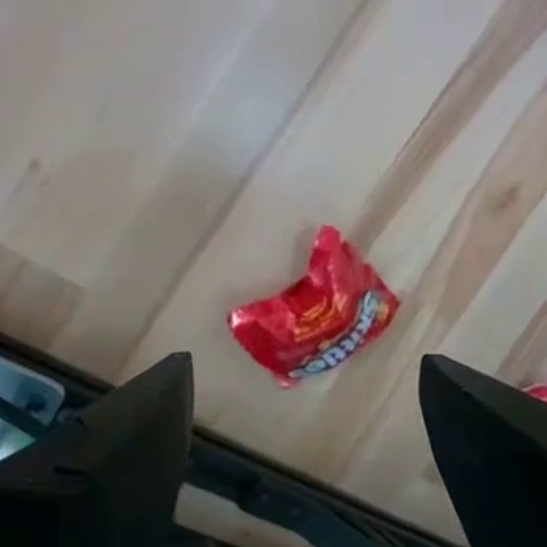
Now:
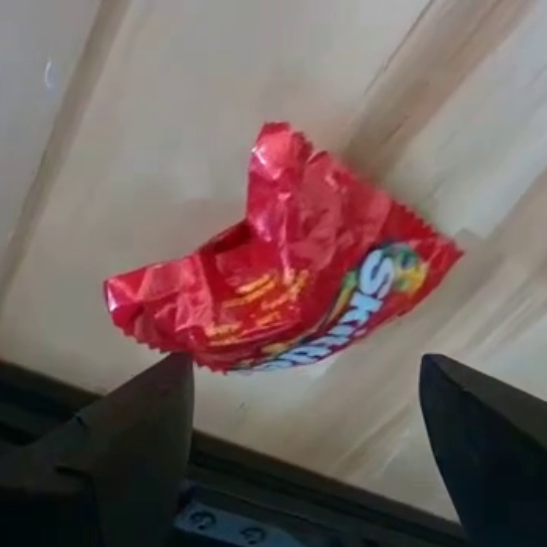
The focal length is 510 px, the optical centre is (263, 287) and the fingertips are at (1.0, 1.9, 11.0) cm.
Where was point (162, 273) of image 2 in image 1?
[264, 303]
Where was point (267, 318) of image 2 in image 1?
[323, 324]
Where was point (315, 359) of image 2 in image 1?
[336, 362]
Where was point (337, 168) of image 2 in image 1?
[350, 250]
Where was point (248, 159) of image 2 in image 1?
[312, 243]
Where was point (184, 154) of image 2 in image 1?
[272, 245]
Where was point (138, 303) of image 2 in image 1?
[254, 318]
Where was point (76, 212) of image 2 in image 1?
[208, 276]
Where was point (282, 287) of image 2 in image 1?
[329, 308]
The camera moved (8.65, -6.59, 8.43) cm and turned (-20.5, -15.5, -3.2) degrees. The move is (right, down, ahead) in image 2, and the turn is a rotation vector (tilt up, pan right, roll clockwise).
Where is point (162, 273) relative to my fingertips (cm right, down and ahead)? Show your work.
Match in image 1: (264, 303)
Lens distortion: small
Corrected for the turn = (264, 303) rotated by (20.5, 15.5, 3.2) degrees = (416, 114)
Disparity in x = 416 - 162 = 254 px
Pixels from centre = 416 - 263 = 153 px
Depth = (focal length * move right - pixels from centre * move ahead) / disparity = (510 * 8.65 - 153 * 8.43) / 254 = (4411.5 - 1289.79) / 254 = 3121.71 / 254 = 12.3 cm
Right of the camera = (x - centre x) * depth / focal length = (162 - 263) * 12.3 / 510 = -2.4 cm
Down from the camera = (y - centre y) * depth / focal length = (273 - 287) * 12.3 / 510 = -0.3 cm
From the fingertips = (right, down, depth) - fingertips = (-2.4, -0.3, 12.3) - (1.0, 1.9, 11.0) = (-3.4, -2.2, 1.3) cm
Between the fingers? no
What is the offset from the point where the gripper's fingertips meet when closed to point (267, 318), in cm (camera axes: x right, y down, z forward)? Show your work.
Match in image 1: (323, 324)
Lens distortion: small
Corrected for the turn = (323, 324) rotated by (20.5, 15.5, 3.2) degrees = (481, 140)
Disparity in x = 481 - 267 = 214 px
Pixels from centre = 481 - 263 = 218 px
Depth = (focal length * move right - pixels from centre * move ahead) / disparity = (510 * 8.65 - 218 * 8.43) / 214 = (4411.5 - 1837.74) / 214 = 2573.76 / 214 = 12.0 cm
Right of the camera = (x - centre x) * depth / focal length = (267 - 263) * 12.0 / 510 = 0.1 cm
Down from the camera = (y - centre y) * depth / focal length = (318 - 287) * 12.0 / 510 = 0.7 cm
From the fingertips = (right, down, depth) - fingertips = (0.1, 0.7, 12.0) - (1.0, 1.9, 11.0) = (-0.9, -1.2, 1.0) cm
Between the fingers? maybe
